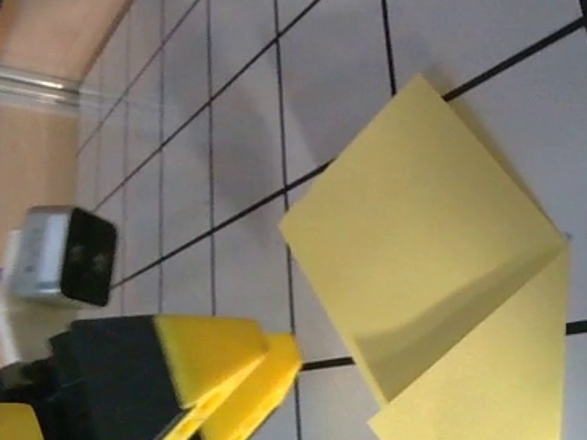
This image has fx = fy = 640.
depth from camera for the paper at [447, 288]
Options: 101 millimetres | 159 millimetres | 250 millimetres | 393 millimetres
250 millimetres

Figure out whether the surface at [100, 137] or the surface at [560, 336] is nearer the camera.
Options: the surface at [100, 137] | the surface at [560, 336]
the surface at [560, 336]

Estimate the distance between the camera and the surface at [119, 12].
Options: 730 millimetres | 1413 millimetres
730 millimetres

